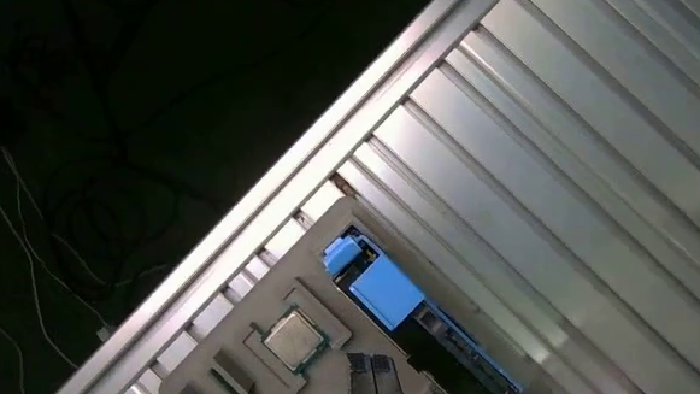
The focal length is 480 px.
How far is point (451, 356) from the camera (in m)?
0.20
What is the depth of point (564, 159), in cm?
36.1
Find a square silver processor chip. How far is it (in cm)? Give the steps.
Position in the image: (293, 337)
Opposite edges: (277, 322), (312, 357)
Size in pixels = sqrt((312 - 277)^2 + (357 - 322)^2) = 49 px
Actual size: about 3.5 cm
Depth = focal length * actual size / size in pixels = 480 * 3.5 / 49 = 34.3 cm
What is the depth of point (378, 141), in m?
0.37
